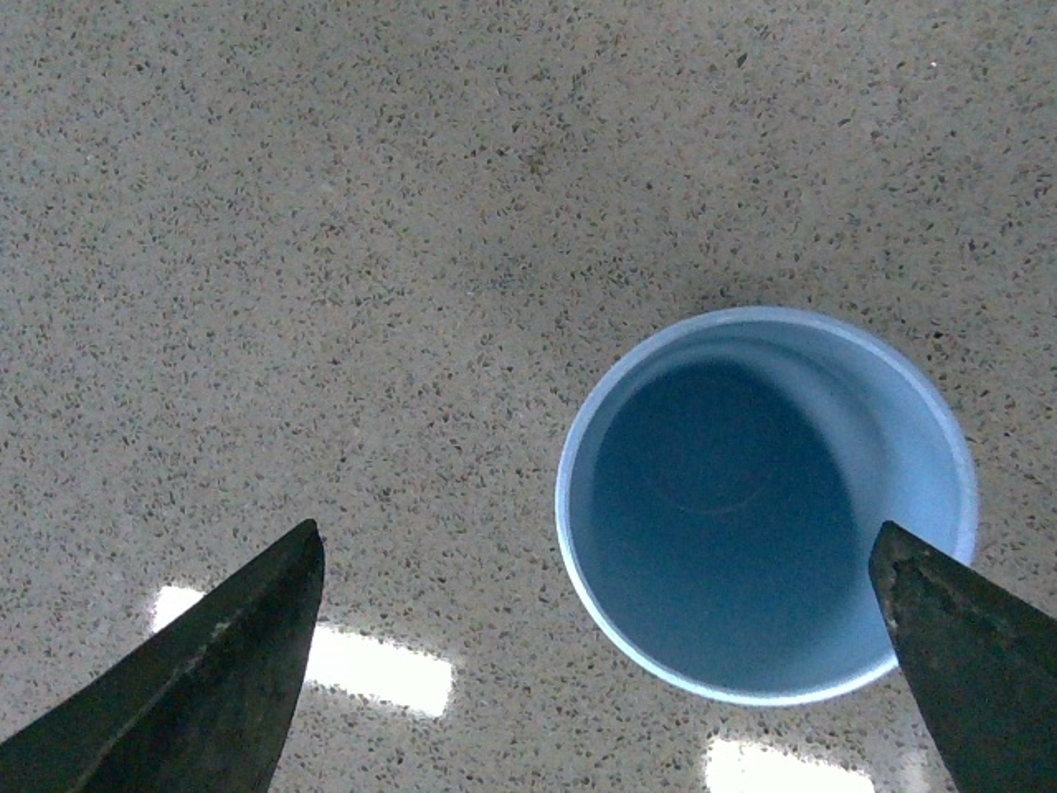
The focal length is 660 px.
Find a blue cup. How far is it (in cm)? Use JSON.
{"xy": [739, 461], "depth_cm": 22.3}
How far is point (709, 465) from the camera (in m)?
0.23
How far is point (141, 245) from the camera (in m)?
0.26
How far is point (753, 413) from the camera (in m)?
0.22
